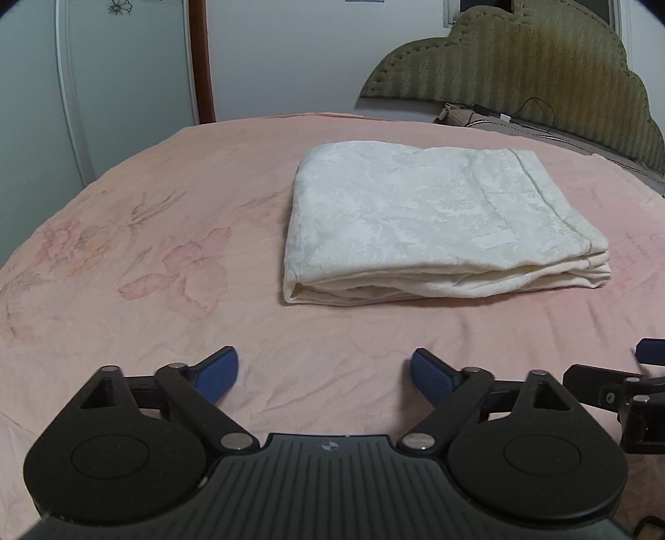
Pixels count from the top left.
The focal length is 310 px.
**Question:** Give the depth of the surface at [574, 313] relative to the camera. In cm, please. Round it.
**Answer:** I'd estimate 20 cm.

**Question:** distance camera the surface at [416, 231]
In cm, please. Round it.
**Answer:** Estimated at 21 cm.

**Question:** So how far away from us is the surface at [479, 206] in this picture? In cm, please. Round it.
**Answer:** Close to 27 cm.

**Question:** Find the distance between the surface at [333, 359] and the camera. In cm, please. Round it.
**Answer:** Close to 18 cm.

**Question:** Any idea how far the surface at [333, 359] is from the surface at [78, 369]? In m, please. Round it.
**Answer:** I get 0.18 m.

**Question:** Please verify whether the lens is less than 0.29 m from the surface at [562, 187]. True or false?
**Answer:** False

